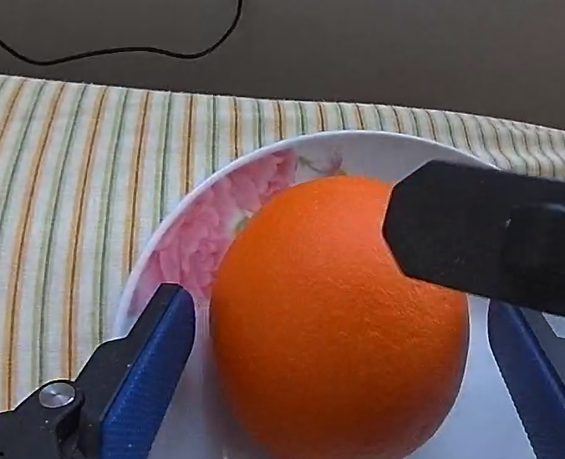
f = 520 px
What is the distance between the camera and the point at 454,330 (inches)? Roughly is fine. roughly 4 inches
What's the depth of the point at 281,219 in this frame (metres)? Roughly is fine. roughly 0.12 metres
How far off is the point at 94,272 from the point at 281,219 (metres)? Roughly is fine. roughly 0.08 metres
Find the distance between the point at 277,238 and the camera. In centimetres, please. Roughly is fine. roughly 11 centimetres
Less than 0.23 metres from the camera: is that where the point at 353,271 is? yes
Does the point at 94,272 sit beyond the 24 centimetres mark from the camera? no
